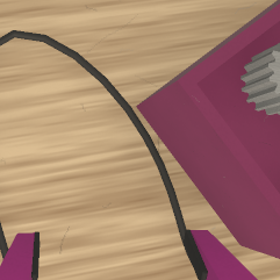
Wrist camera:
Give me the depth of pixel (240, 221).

Around 18.6 cm.

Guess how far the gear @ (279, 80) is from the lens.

Around 19.0 cm.

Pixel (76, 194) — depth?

Around 18.7 cm.

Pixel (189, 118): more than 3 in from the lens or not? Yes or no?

Yes.

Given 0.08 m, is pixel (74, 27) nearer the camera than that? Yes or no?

No.

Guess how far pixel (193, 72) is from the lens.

Around 14.8 cm.

